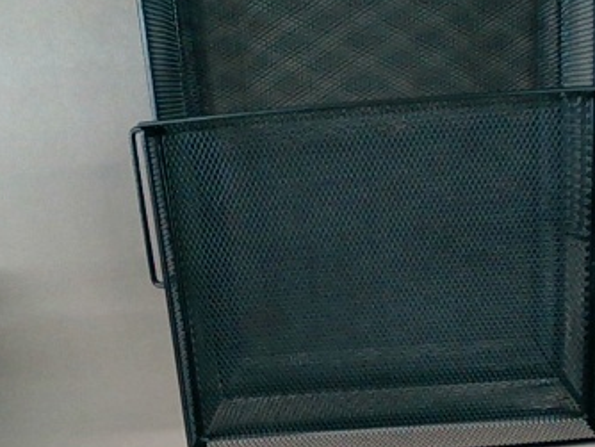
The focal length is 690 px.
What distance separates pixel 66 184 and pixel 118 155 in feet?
0.150

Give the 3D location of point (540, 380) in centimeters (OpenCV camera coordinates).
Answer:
(17.2, 11.0, 47.1)

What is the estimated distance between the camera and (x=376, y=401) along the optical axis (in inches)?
17.79

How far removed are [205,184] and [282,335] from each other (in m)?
0.149

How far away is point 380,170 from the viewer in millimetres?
507

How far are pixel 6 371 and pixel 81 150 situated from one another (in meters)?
0.192

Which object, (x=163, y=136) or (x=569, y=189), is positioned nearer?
(x=163, y=136)

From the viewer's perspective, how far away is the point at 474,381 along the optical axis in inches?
19.63

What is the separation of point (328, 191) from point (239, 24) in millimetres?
133

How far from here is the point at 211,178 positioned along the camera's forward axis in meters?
0.456

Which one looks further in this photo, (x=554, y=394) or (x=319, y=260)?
(x=319, y=260)

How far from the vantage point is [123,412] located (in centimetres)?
55.8

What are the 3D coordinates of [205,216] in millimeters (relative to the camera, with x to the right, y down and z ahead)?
(-62, -4, 477)

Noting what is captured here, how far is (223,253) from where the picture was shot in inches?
20.47

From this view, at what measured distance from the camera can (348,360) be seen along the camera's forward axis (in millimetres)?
534

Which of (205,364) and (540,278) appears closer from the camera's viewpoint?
(205,364)

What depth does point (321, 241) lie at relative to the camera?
20.41 inches
